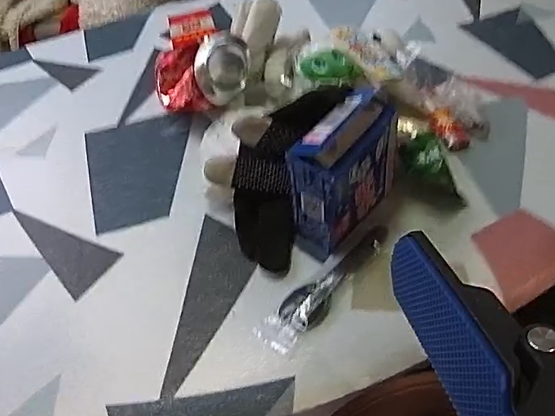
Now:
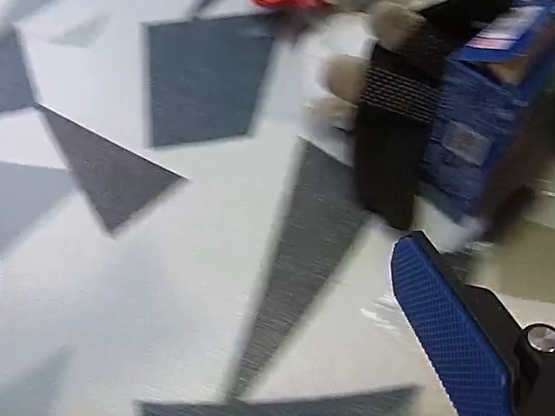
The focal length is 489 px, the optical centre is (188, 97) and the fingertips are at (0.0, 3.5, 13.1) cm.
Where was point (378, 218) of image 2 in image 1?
[259, 266]
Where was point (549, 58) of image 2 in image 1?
[362, 140]
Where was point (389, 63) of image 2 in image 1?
[253, 156]
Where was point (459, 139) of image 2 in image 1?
[308, 205]
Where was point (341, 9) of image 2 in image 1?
[231, 107]
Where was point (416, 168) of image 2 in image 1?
[290, 226]
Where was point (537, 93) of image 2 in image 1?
[353, 167]
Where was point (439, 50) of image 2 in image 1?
[286, 142]
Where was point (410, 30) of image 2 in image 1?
[262, 132]
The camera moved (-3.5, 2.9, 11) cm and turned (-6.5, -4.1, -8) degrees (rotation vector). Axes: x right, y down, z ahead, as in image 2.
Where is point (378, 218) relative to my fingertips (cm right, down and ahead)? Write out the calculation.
Same point in image 1: (259, 266)
Lens distortion: too large to triangulate
Depth by eye ≈ 23.1 cm
Right of the camera ≈ 9.7 cm
Down from the camera ≈ 6.2 cm
From the fingertips = (right, down, depth) − fingertips = (9.7, 6.2, 23.1) − (0.0, 3.5, 13.1) = (9.7, 2.7, 10.0) cm
Is that point where the fingertips would close? no
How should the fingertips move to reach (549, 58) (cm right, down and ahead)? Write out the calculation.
Same point in image 1: (362, 140)
Lens distortion: too large to triangulate
Depth by eye ≈ 18.4 cm
Right of the camera ≈ 17.0 cm
Down from the camera ≈ -1.8 cm
From the fingertips = (right, down, depth) − fingertips = (17.0, -1.8, 18.4) − (0.0, 3.5, 13.1) = (17.0, -5.3, 5.3) cm
Is that point where the fingertips would close? no
